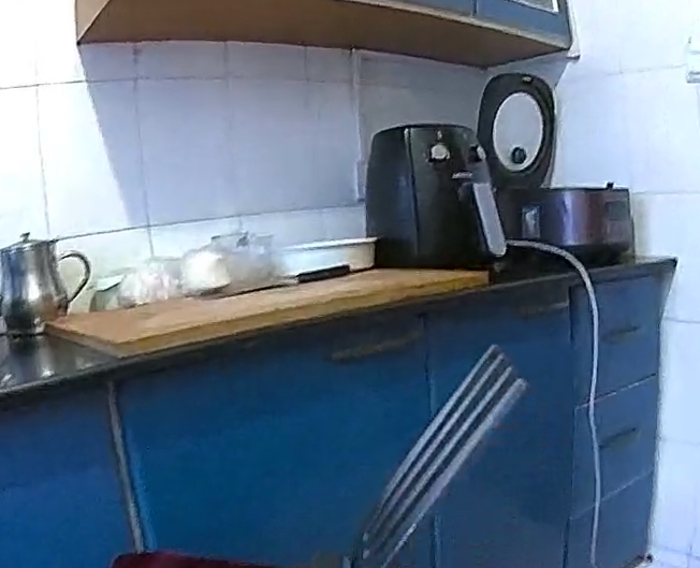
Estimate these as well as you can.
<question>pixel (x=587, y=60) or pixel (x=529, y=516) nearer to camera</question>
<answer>Pixel (x=529, y=516) is the nearer one.</answer>
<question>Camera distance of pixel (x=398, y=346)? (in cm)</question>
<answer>Around 94.2 centimetres.</answer>
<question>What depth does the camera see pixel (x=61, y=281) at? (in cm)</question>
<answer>Maybe 105.4 centimetres.</answer>
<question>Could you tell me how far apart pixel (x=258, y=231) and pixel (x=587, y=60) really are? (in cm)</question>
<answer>~92.1 centimetres</answer>
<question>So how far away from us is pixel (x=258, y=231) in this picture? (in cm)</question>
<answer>Roughly 137.9 centimetres.</answer>
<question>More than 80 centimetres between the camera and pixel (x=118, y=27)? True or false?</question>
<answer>True</answer>
